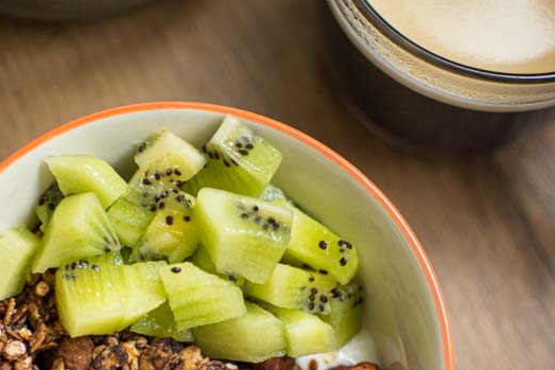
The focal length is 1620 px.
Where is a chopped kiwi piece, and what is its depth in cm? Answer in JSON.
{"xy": [106, 296], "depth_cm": 33.1}
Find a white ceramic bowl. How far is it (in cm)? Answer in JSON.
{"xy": [389, 327], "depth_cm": 35.1}
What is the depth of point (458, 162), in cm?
38.9
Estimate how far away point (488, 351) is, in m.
0.380
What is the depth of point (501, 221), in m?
0.387
